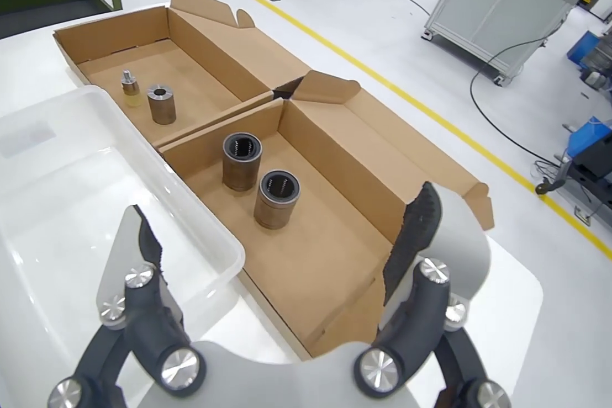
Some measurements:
farther of the dark cylinder at 241,147 and the cardboard box at 221,68: the cardboard box
the dark cylinder at 241,147 measured width: 0.049 m
the dark cylinder at 241,147 longest dimension: 0.082 m
